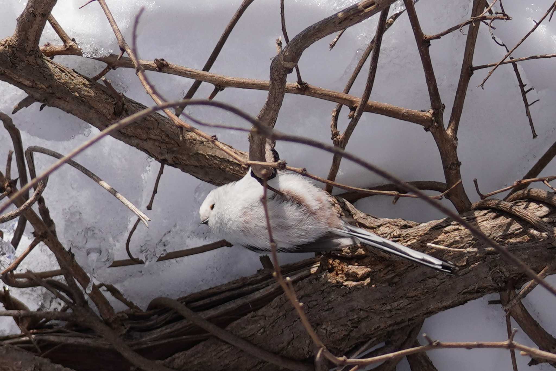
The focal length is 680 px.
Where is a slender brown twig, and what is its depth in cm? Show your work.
Pixel: (140, 261)
Endpoints: (13, 276), (230, 245)
Apparent size = √((230 - 13)² + (276 - 245)²) = 219 px
Actual size ≈ 12.9 cm
Distance = focal length · actual size / apparent size = 680 · 12.9 / 219 = 40.1 cm
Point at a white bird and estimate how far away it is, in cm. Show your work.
Pixel: (290, 220)
Endpoints: (205, 198), (455, 267)
Apparent size = √((455 - 205)² + (267 - 198)²) = 259 px
Actual size ≈ 13.0 cm
Distance = focal length · actual size / apparent size = 680 · 13.0 / 259 = 34.1 cm
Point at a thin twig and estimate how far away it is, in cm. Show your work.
Pixel: (290, 87)
Endpoints: (95, 59), (431, 118)
Apparent size = √((431 - 95)² + (118 - 59)²) = 341 px
Actual size ≈ 18.3 cm
Distance = focal length · actual size / apparent size = 680 · 18.3 / 341 = 36.5 cm
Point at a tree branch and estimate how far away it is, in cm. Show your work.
Pixel: (363, 98)
Endpoints: (326, 190), (388, 6)
Apparent size = √((388 - 326)² + (190 - 6)²) = 194 px
Actual size ≈ 9.8 cm
Distance = focal length · actual size / apparent size = 680 · 9.8 / 194 = 34.4 cm
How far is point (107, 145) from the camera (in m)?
0.425
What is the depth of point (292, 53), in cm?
27.8
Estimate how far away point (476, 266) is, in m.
0.339
